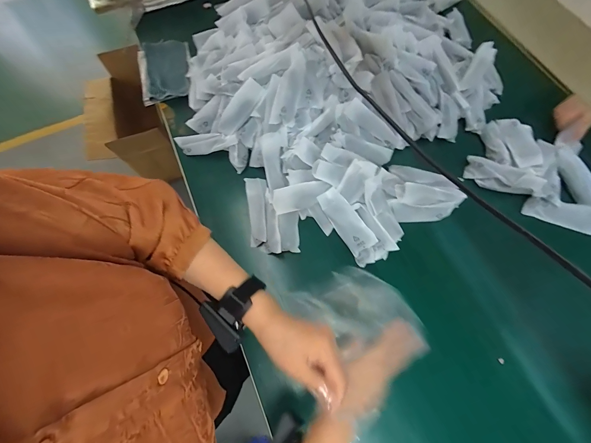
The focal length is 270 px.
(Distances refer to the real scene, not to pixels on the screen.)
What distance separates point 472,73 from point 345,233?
1.828 ft

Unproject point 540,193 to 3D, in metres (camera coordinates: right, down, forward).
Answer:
(0.529, -0.060, 0.588)

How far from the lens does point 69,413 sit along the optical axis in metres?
0.167

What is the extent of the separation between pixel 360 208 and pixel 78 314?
0.499 m

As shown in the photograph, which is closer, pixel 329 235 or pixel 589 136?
pixel 329 235

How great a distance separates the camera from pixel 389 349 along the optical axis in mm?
406

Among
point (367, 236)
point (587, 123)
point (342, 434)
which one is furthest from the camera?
point (587, 123)

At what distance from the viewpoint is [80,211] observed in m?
0.235

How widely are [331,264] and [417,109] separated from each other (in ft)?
1.418

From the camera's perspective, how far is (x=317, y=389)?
29.7cm

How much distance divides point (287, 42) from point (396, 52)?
25.7 cm

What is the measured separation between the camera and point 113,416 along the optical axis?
185 millimetres

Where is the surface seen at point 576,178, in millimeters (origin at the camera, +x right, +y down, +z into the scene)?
(641, -98, 621)

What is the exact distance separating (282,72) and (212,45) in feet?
0.943

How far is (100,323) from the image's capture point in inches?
8.24

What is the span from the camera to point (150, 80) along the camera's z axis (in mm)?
779

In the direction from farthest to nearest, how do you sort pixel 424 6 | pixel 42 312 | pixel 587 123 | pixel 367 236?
pixel 424 6
pixel 587 123
pixel 367 236
pixel 42 312

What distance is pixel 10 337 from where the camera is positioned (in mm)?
161

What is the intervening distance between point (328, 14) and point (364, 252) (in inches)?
26.93

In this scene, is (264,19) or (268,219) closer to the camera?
(268,219)

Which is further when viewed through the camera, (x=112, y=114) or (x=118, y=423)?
(x=112, y=114)

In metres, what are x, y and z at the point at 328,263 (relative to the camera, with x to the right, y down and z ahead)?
(0.072, 0.091, 0.591)

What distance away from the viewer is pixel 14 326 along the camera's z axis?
0.165 meters
